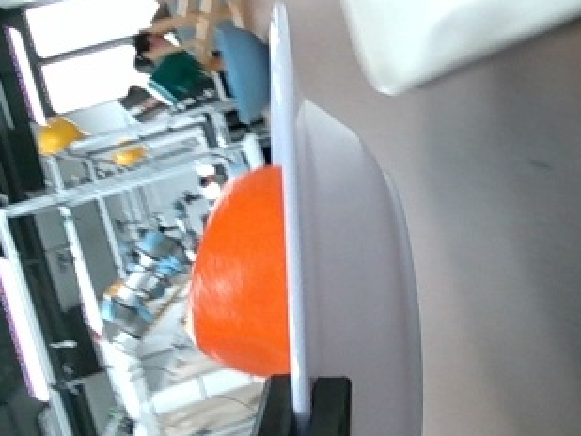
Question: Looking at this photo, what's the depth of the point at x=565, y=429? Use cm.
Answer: 30.8 centimeters

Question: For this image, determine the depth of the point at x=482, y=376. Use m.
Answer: 0.415 meters

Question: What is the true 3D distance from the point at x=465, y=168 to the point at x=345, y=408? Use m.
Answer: 0.206 meters

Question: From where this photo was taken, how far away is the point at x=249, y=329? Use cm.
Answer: 20.6 centimeters

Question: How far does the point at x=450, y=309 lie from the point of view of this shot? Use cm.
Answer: 43.6 centimeters

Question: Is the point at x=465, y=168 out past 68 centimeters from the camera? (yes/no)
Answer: No

